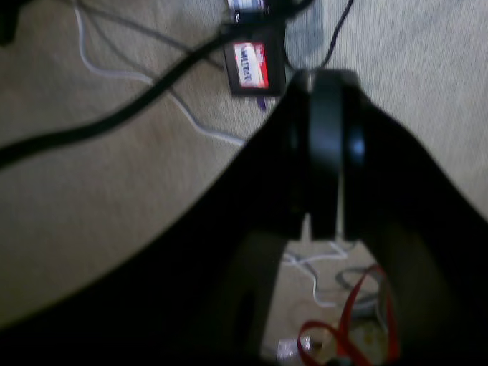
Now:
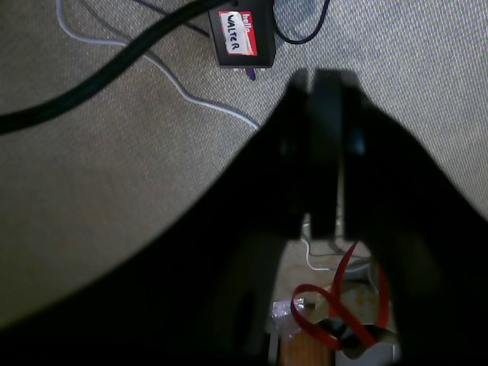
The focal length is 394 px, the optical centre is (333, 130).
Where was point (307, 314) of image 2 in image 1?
[314, 354]
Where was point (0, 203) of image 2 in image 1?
[7, 235]
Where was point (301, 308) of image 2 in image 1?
[307, 347]
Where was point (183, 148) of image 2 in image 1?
[192, 179]
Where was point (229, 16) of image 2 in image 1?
[243, 48]
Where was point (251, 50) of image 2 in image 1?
[262, 81]
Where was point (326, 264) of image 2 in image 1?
[333, 300]
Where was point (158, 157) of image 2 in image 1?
[167, 188]
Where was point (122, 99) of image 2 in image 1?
[134, 129]
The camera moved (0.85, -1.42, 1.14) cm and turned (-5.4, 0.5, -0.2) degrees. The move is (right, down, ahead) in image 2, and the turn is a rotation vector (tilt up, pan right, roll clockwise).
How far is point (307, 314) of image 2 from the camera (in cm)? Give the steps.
In image 1: (314, 354)
Lens distortion: small
Corrected for the turn = (314, 354) rotated by (5.4, -0.5, 0.2) degrees = (311, 307)
Disparity in y = 307 − 314 = -7 px, too small to triangulate
Depth by eye ≈ 108.1 cm
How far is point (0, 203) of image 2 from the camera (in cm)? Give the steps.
In image 1: (7, 235)
Lens distortion: small
Corrected for the turn = (7, 235) rotated by (5.4, -0.5, 0.2) degrees = (8, 196)
Disparity in x = 8 − 0 = 8 px, too small to triangulate
Depth by eye ≈ 90.2 cm
